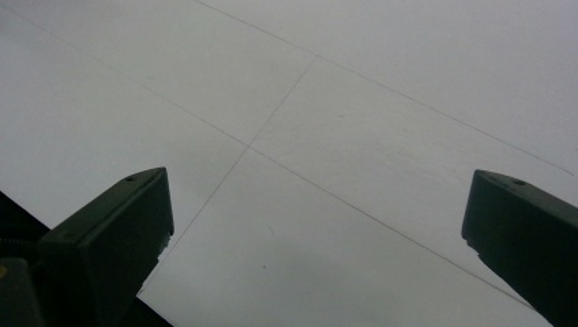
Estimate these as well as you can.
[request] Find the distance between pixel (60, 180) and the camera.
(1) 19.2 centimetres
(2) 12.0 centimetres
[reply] 1
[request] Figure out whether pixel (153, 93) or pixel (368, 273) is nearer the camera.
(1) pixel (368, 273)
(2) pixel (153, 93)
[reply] 1
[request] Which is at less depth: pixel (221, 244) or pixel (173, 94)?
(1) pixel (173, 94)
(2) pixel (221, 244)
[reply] 2
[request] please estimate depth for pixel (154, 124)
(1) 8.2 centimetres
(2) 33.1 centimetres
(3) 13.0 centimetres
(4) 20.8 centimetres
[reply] 4
